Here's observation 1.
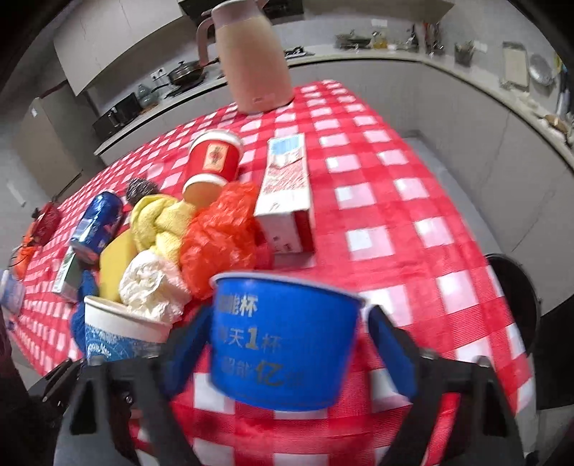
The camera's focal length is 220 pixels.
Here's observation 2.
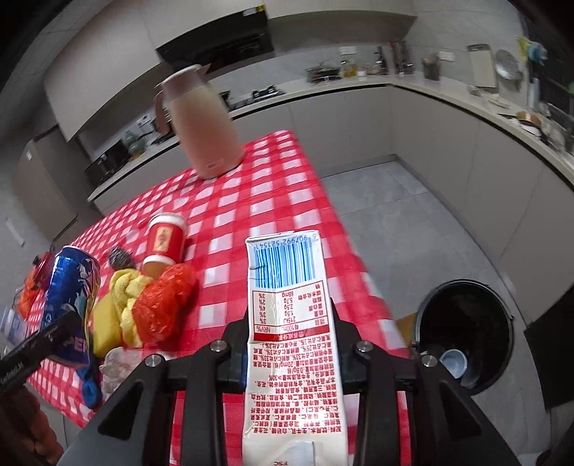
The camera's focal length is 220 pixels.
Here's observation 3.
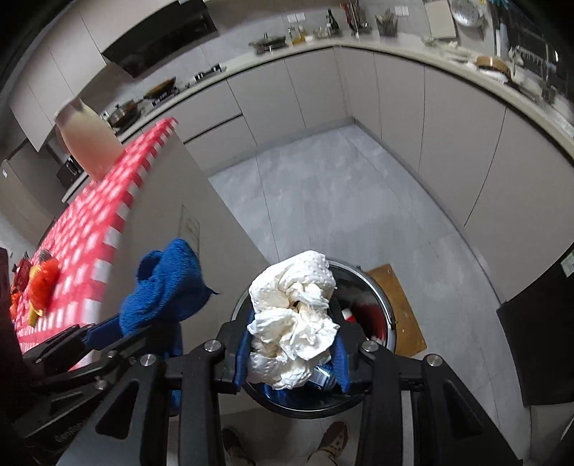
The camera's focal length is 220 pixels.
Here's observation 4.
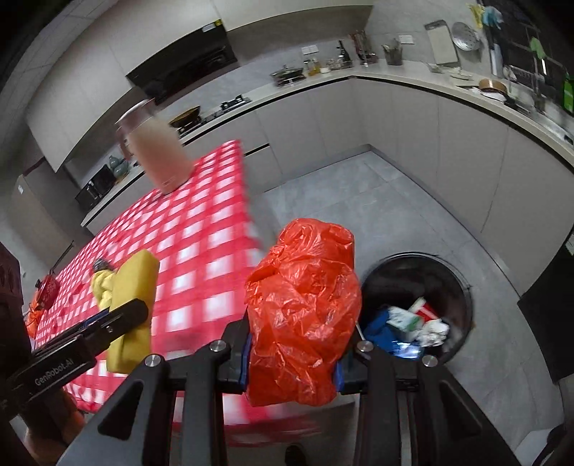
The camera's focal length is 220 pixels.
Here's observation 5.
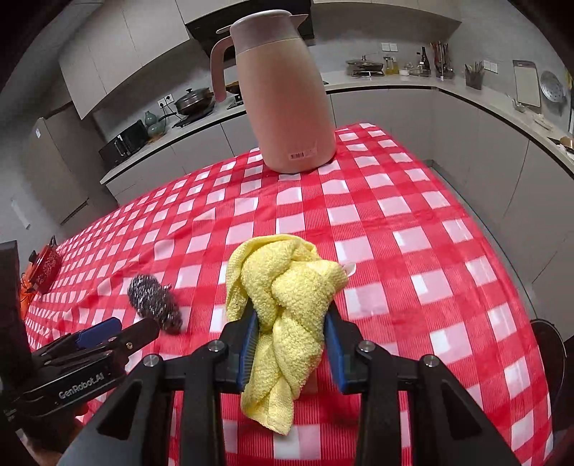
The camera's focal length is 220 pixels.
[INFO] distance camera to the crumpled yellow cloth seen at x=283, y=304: 97 mm
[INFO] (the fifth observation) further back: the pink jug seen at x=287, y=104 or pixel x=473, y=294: the pink jug seen at x=287, y=104
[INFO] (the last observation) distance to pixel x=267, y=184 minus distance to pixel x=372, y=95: -867 mm
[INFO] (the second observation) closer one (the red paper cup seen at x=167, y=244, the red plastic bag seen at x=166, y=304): the red plastic bag
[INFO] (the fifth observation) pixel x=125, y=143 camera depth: 1305 mm
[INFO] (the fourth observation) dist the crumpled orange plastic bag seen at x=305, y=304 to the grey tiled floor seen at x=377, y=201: 1562 mm
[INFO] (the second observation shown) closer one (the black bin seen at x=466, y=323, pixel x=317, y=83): the black bin seen at x=466, y=323
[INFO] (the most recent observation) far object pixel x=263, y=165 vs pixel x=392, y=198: pixel x=263, y=165
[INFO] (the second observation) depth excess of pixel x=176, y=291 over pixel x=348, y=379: 145 mm
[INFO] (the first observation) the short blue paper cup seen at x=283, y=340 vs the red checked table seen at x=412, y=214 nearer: the short blue paper cup
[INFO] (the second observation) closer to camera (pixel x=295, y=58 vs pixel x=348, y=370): pixel x=348, y=370
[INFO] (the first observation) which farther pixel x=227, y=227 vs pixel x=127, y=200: pixel x=127, y=200
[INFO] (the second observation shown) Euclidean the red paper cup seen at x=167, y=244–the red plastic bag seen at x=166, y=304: 99 mm
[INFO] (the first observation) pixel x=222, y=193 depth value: 167 mm
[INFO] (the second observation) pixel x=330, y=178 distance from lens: 1884 mm
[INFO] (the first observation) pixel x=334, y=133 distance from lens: 274 mm
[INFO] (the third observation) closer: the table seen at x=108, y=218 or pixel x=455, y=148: the table seen at x=108, y=218
